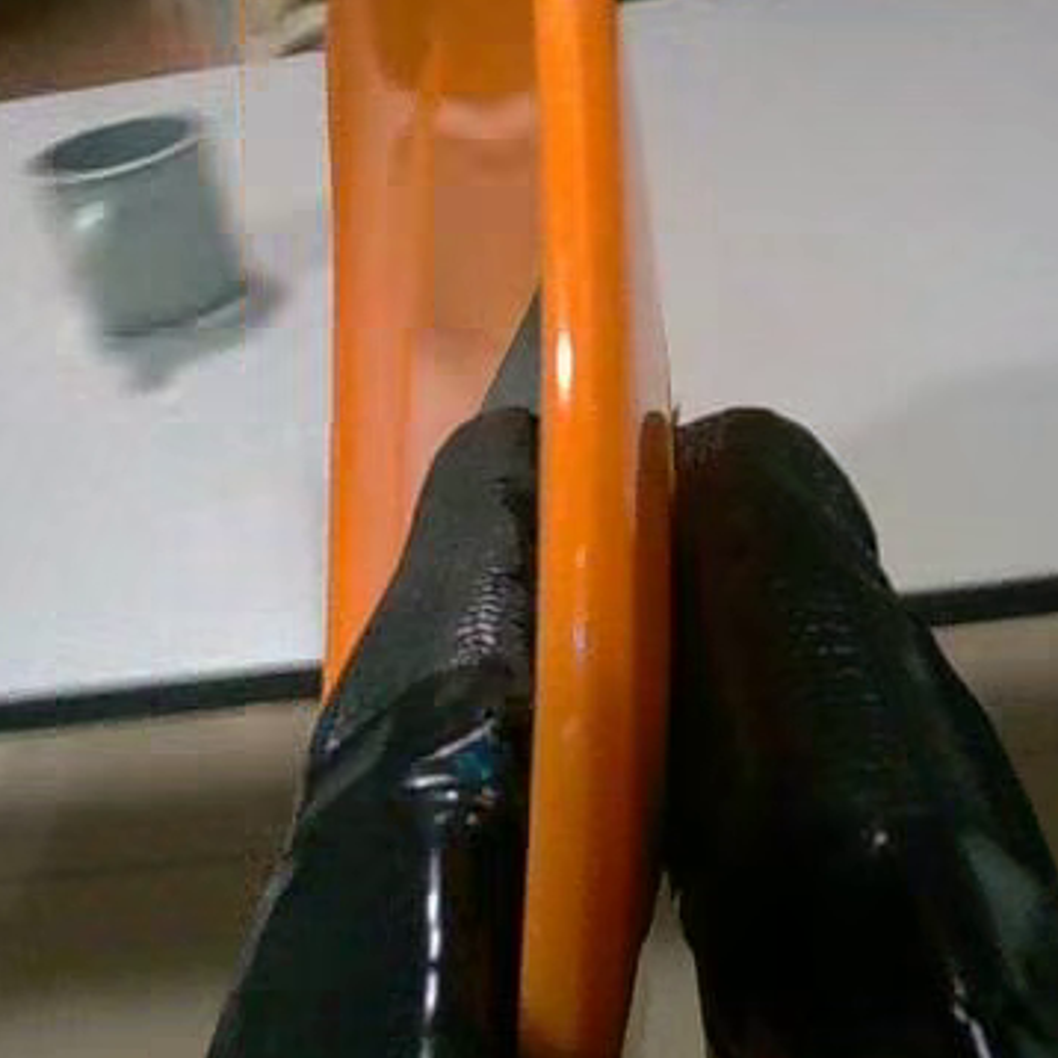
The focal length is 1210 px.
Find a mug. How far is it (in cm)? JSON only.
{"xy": [131, 196], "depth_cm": 49.8}
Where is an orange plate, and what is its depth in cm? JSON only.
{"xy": [486, 181], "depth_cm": 17.1}
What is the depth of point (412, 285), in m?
0.195
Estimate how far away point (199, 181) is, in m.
0.522
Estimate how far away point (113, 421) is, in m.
0.470
